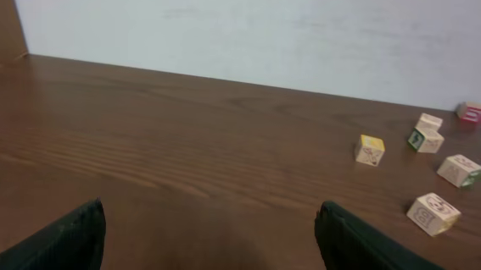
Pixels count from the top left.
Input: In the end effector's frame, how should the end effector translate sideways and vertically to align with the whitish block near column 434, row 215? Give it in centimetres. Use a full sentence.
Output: To line the gripper up with the whitish block near column 434, row 215 in its own frame, it should move 23.6 centimetres right and 14.7 centimetres down.
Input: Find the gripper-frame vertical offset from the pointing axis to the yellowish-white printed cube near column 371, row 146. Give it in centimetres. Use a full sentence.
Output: The TCP, moving up or down in the gripper frame to center on the yellowish-white printed cube near column 371, row 146, needs to go 13.3 centimetres down.
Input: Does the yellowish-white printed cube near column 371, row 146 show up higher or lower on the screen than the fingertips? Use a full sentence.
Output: In the shot, the yellowish-white printed cube near column 371, row 146 appears higher than the fingertips.
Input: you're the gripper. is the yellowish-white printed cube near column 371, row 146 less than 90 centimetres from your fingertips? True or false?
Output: True.
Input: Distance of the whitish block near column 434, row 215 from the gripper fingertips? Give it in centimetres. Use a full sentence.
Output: From the end effector fingertips to the whitish block near column 434, row 215 it is 31.3 centimetres.
